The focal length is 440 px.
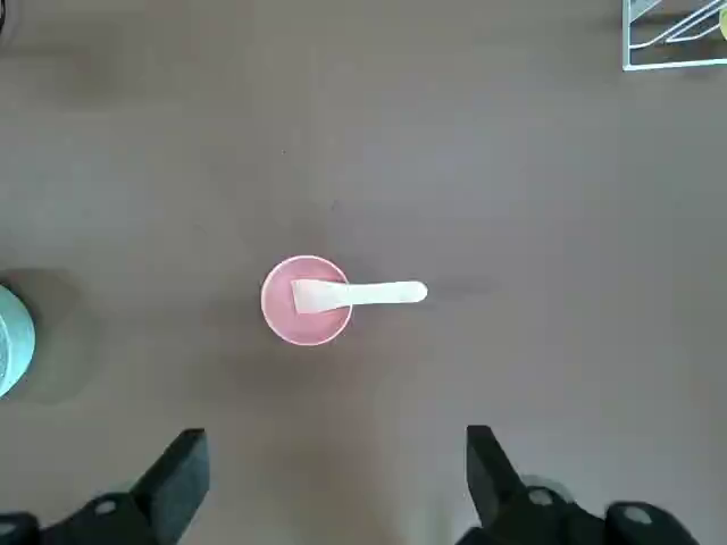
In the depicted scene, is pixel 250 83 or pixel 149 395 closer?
pixel 250 83

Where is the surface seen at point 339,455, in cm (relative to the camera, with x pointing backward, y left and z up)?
(-66.0, 3.9, -27.3)

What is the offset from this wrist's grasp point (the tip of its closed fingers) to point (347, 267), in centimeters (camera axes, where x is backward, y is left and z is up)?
(-47.1, 1.7, 6.5)

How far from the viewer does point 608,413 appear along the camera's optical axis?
647mm

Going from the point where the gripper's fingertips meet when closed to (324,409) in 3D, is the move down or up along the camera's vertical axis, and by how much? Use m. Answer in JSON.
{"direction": "down", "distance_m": 0.145}

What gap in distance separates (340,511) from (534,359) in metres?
0.374

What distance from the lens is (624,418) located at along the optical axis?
0.647m

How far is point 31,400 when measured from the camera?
2.147ft

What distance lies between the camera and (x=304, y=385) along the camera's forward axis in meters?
0.647

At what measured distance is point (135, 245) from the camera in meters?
0.626

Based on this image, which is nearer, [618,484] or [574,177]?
[574,177]

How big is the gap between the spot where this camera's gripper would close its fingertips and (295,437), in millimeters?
544

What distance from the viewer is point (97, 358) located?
25.43 inches

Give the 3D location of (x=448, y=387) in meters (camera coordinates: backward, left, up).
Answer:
(-0.646, -0.122, -0.167)

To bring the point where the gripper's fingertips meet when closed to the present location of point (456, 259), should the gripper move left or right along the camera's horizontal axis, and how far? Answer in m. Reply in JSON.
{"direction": "right", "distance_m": 0.137}

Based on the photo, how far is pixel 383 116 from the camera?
60.1cm

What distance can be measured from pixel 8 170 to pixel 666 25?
923mm

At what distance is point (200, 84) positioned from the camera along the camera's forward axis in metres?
0.599

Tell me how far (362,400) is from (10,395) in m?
0.527

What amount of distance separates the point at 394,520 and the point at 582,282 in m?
0.455

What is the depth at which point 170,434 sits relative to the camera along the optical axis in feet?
2.158

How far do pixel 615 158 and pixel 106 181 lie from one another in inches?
27.99

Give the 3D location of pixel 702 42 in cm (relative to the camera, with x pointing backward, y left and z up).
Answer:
(-58.3, -44.9, 30.9)

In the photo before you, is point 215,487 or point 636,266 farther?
point 215,487

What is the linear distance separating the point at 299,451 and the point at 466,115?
54.2 centimetres
